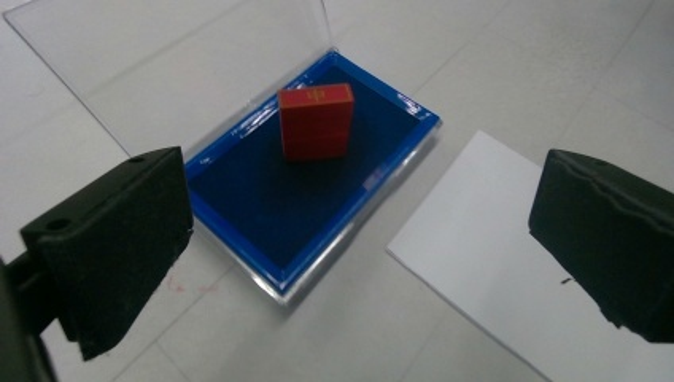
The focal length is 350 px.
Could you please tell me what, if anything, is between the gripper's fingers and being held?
Nothing; the gripper is open.
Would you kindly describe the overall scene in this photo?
A small red block stands on a dark pad with a bright blue rim, which has a clear lid opened behind it. A white sheet or flat card lies to the right on a pale surface marked with lines. Two black gripper fingers reach in from the left and right sides.
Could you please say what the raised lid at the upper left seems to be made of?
It seems to be made of clear plastic.
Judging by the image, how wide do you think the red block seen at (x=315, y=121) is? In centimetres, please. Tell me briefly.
Approximately 3.3 cm.
